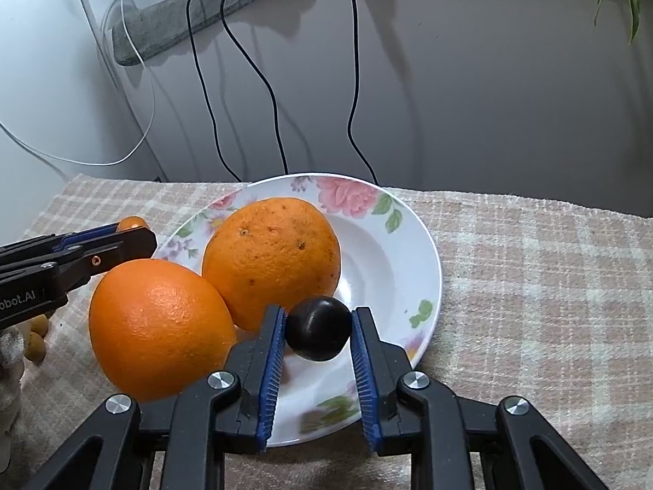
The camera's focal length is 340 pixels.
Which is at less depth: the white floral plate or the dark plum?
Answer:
dark plum
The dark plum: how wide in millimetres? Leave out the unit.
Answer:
22
